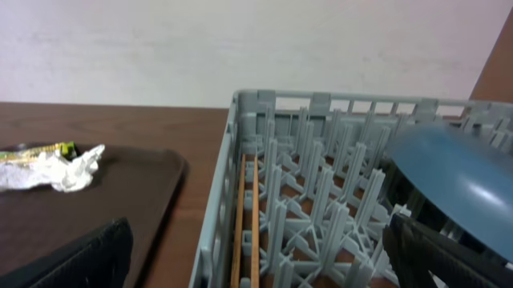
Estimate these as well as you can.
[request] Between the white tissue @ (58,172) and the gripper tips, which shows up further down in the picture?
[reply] The gripper tips
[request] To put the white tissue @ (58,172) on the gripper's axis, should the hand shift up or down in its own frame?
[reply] Down
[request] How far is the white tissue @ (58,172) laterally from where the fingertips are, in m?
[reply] Left 0.265 meters
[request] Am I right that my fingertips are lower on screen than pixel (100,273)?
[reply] No
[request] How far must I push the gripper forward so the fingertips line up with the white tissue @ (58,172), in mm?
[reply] Roughly 224 millimeters
